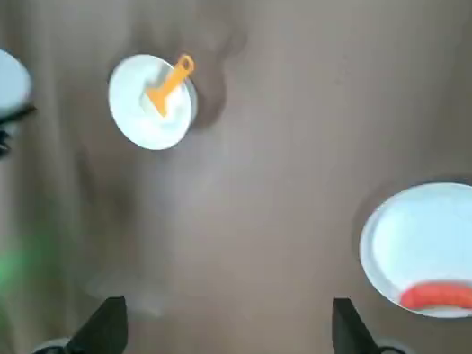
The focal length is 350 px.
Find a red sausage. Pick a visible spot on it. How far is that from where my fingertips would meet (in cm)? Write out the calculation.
Where the fingertips would meet: at (232, 301), depth ≈ 15.6 cm
Red sausage: at (431, 294), depth ≈ 43.1 cm
Ahead = object depth - fingertip depth = 43.1 - 15.6 = 27.5 cm
Right of the fingertips ≈ 23.3 cm
Down from the fingertips ≈ 8.9 cm
Distance = √(ahead² + right² + down²) = √(27.5² + 23.3² + 8.9²) = 37.1 cm
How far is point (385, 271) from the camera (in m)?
0.462
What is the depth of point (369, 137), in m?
0.418
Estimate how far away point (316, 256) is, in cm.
49.1
